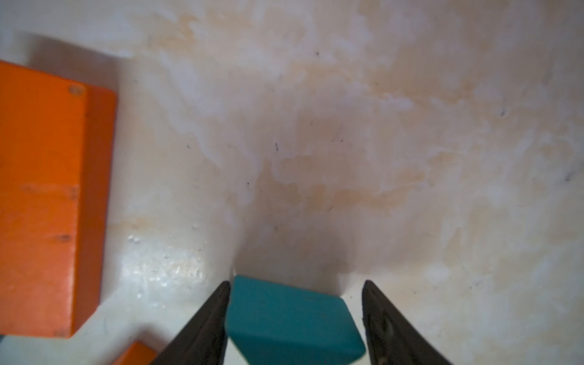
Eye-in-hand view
* **tool-frame move to the orange block at column 57, row 114:** Left by 3 inches; up by 3 inches; forward by 0 inches.
